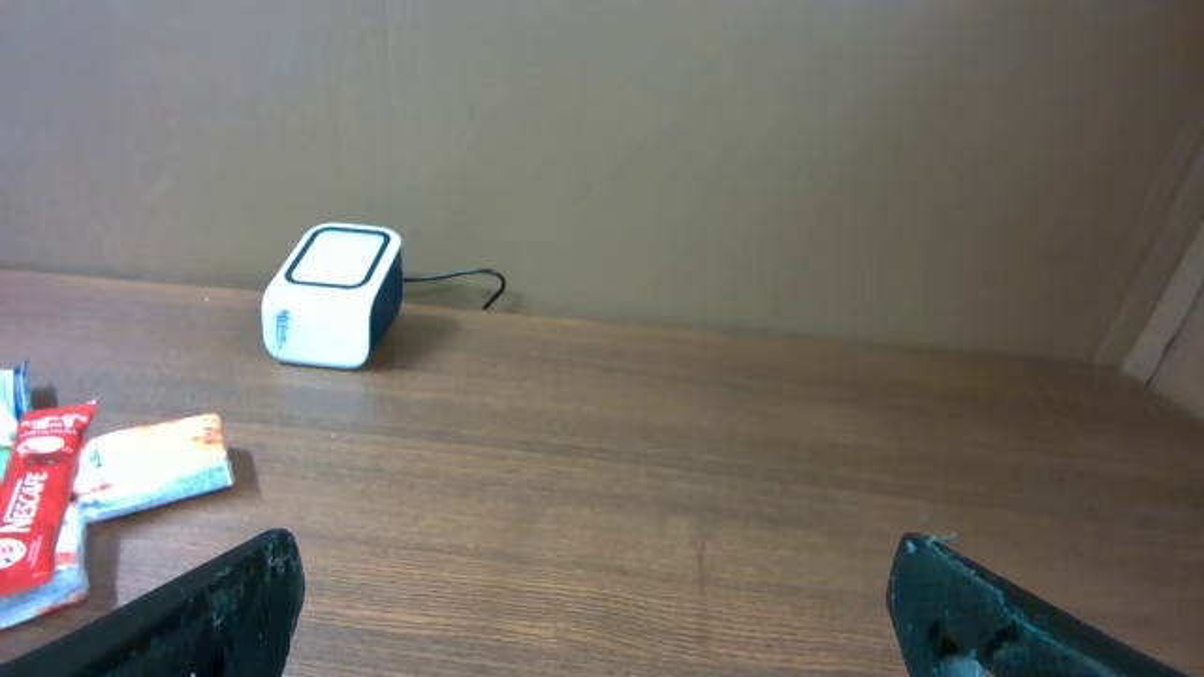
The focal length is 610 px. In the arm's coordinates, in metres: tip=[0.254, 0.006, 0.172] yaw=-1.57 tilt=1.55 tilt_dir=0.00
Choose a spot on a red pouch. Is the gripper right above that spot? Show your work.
Red pouch: pixel (34, 489)
Going straight down, the gripper lands: below the image
Gap right in the image ~ -0.270 m
Gap up in the image ~ 0.165 m
Image right, in the arm's axes = (cos(yaw), sin(yaw)) = (cos(-1.57), sin(-1.57)) = (0.001, -1.000)
Image up, in the arm's axes = (-sin(yaw), cos(yaw)) = (1.000, 0.001)
Move = gap right * image right + gap up * image up = -0.270 * (0.001, -1.000) + 0.165 * (1.000, 0.001) = (0.165, 0.270) m
New position = tip + move = (0.254, 0.006) + (0.165, 0.270) = (0.419, 0.276) m
Distance to move = sqrt(0.165**2 + 0.270**2) = 0.316 m
Lined up (within 0.02 m)? 0.316 >= 0.02, so no
